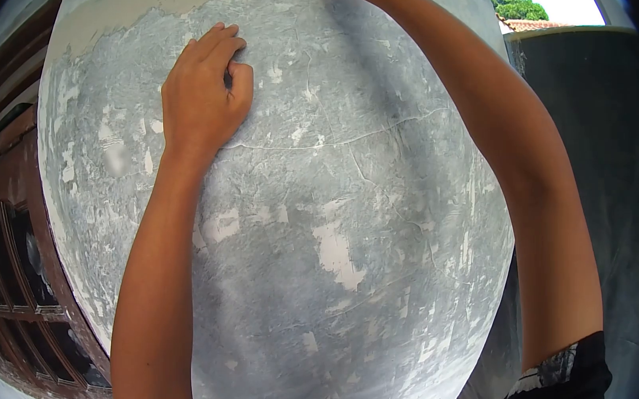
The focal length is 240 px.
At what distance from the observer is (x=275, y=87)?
25.4 cm

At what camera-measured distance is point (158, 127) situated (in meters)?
0.218

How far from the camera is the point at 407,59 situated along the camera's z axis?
0.980 feet

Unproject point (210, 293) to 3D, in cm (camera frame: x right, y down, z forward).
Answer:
(-13.7, 11.7, 26.7)

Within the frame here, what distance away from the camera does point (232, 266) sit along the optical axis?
0.273m

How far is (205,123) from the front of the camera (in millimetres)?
195

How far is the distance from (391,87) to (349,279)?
0.893ft

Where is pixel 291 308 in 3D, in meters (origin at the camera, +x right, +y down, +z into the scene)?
(-0.038, 0.148, 0.307)

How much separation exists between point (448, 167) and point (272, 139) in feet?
0.899

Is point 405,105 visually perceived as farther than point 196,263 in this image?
Yes

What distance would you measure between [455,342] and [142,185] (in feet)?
2.306

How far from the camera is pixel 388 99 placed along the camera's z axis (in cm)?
29.9

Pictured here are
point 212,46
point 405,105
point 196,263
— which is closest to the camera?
point 212,46

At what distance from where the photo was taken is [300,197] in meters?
0.286

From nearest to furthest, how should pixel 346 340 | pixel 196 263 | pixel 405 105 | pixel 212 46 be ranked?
pixel 212 46 → pixel 196 263 → pixel 405 105 → pixel 346 340

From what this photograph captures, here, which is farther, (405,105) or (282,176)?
(405,105)

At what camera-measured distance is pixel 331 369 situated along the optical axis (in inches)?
13.77

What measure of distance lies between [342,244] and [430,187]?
0.532ft

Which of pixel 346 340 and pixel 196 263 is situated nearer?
pixel 196 263

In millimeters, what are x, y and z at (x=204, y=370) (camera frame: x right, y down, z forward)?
(-179, 262, 277)

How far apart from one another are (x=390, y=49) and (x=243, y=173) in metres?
0.263

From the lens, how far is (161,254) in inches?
6.03

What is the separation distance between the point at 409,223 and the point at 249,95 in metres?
0.275
